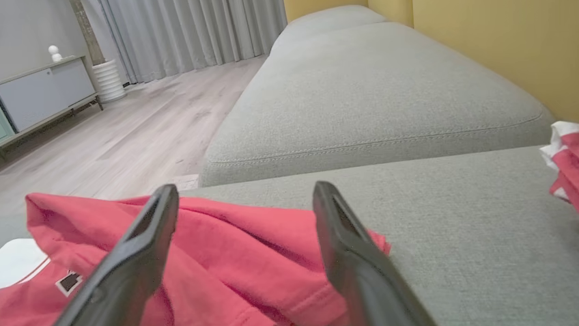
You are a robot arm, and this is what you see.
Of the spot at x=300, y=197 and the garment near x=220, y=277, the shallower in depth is the garment near x=220, y=277.
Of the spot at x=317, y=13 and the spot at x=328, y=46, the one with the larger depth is the spot at x=317, y=13.
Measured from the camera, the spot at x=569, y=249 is 0.229 m away.
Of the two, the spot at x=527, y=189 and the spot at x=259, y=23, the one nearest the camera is the spot at x=527, y=189.
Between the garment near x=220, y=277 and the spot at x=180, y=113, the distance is 2.105 m.
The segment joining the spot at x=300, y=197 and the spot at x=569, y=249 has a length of 0.199 m.
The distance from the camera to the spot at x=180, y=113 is 2.157 m.
